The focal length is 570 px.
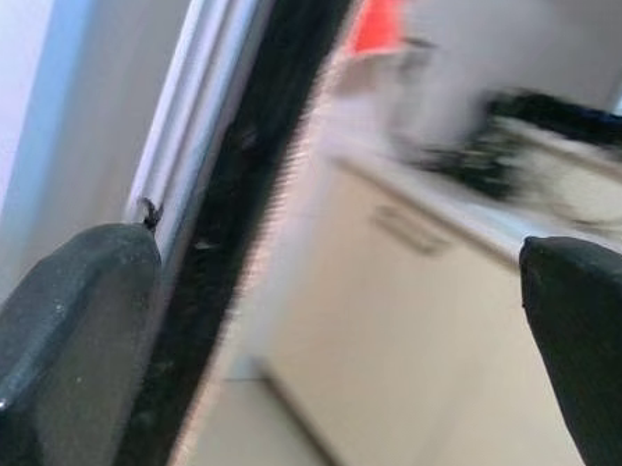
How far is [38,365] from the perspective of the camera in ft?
0.201

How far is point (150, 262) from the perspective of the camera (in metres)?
0.093

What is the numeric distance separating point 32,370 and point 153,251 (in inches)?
1.49

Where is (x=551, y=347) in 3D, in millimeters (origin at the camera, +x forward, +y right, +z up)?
(95, 39, -19)

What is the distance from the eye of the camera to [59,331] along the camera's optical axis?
0.065 meters

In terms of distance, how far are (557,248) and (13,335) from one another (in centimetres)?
8.1

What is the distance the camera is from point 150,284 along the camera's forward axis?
0.094 m

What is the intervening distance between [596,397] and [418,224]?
2.822 ft

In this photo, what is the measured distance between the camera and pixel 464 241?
0.912 metres

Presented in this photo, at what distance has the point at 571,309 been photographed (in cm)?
8.8

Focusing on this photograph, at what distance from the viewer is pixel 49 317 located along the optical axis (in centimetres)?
6.5

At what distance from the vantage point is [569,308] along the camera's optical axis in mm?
89

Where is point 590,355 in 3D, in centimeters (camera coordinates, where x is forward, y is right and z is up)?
(8.3, 4.0, -1.7)

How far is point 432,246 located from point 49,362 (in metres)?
0.895

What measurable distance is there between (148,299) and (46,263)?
2.0 centimetres

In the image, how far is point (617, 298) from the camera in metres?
0.077

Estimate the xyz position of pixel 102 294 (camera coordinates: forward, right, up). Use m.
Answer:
(0.074, -0.027, -0.008)
